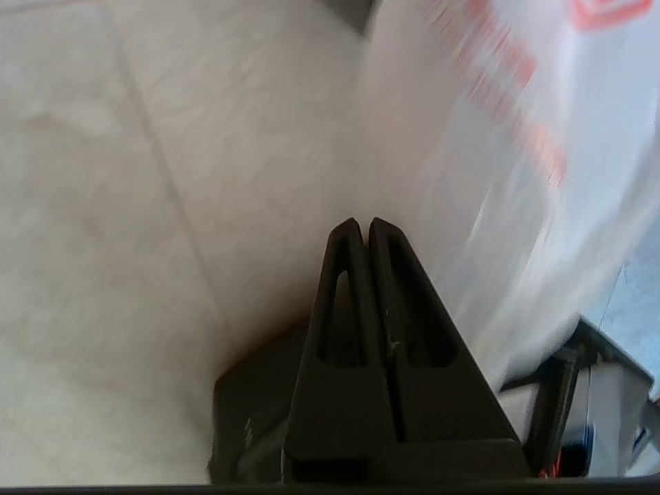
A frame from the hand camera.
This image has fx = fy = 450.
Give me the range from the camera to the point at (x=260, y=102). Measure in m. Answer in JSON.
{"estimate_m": 0.422}
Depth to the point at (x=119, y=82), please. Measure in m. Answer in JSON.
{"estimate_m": 0.379}
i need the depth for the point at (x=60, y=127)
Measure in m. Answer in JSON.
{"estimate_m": 0.387}
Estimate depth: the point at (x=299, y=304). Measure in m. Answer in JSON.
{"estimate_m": 0.576}
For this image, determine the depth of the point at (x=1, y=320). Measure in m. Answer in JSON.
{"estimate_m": 0.475}
